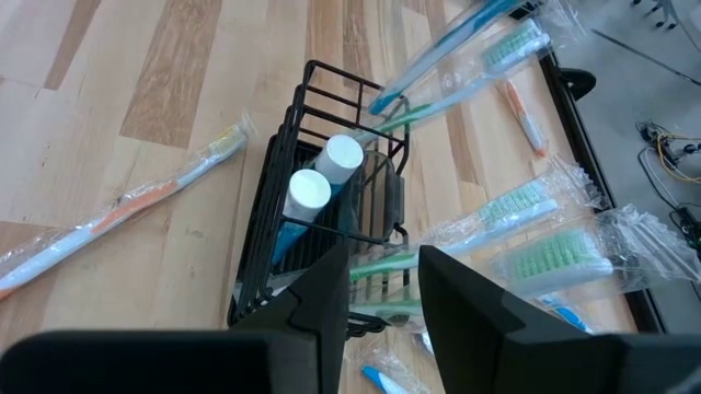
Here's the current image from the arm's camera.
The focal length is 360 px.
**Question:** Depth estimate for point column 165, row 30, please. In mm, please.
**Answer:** 310 millimetres or so.

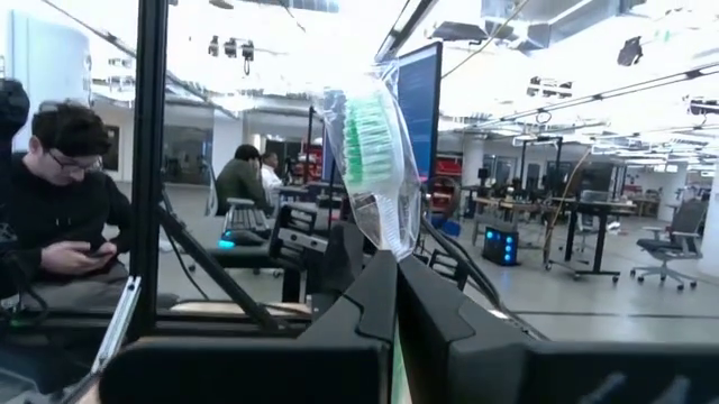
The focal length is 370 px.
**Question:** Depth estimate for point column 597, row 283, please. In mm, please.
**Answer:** 4600 millimetres or so.

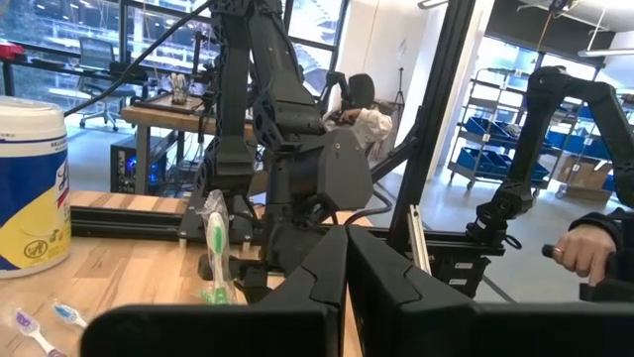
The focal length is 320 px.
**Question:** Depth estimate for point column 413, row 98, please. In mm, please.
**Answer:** 4571 millimetres or so.

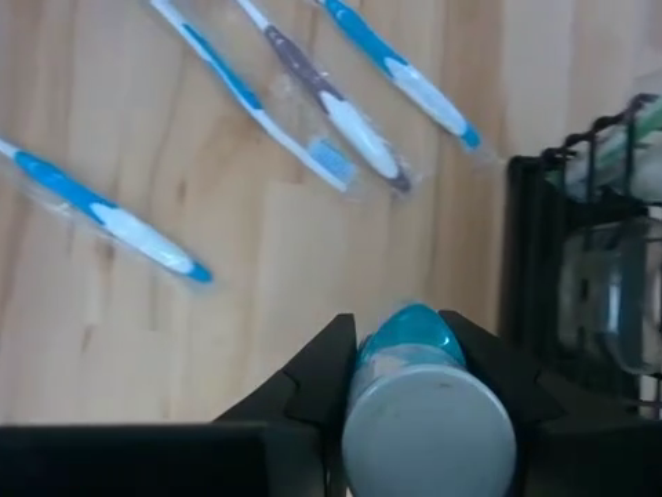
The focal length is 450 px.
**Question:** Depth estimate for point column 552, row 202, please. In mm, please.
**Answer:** 212 millimetres or so.

